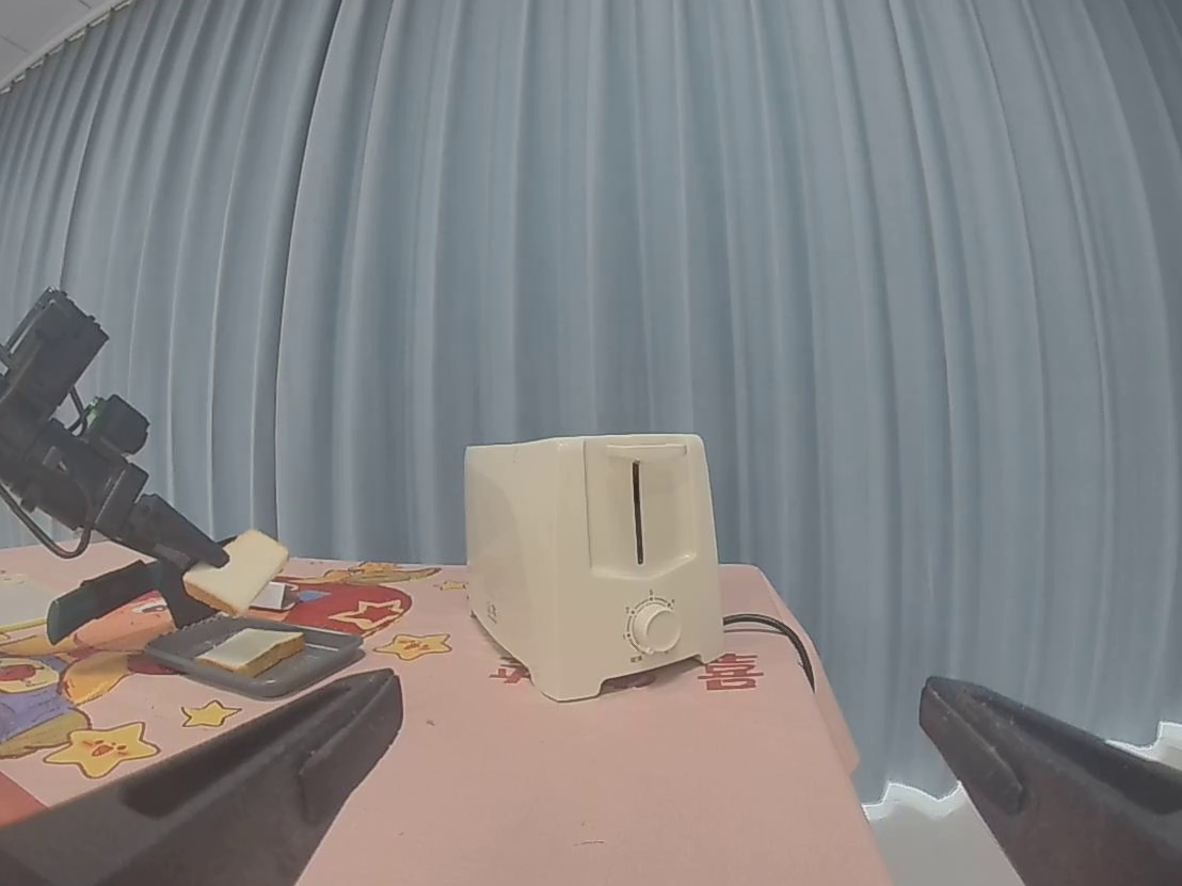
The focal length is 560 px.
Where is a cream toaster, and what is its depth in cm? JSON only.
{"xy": [592, 592], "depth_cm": 32.2}
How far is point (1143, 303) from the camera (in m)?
1.10
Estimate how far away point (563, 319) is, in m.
1.22
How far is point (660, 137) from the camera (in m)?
1.23
